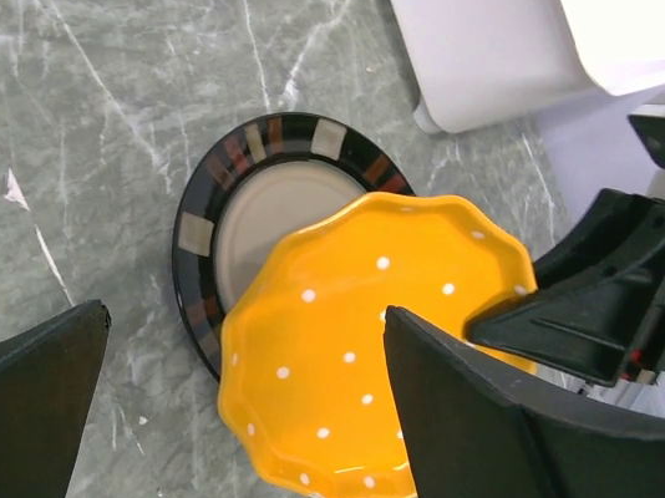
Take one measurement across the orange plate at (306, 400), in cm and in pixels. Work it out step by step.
Actual size ≈ 18.5 cm
Opposite edges: (276, 483), (442, 196)
Apparent size = √((442 - 276)² + (483 - 196)²) = 332 px
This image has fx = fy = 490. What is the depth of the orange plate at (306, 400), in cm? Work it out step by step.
Distance = focal length × actual size / apparent size = 490 × 18.5 / 332 = 27.3 cm
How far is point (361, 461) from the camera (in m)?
0.300
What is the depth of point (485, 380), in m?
0.088
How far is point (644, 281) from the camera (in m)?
0.251
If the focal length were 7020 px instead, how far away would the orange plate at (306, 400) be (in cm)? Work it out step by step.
Distance = focal length × actual size / apparent size = 7020 × 18.5 / 332 = 391.2 cm
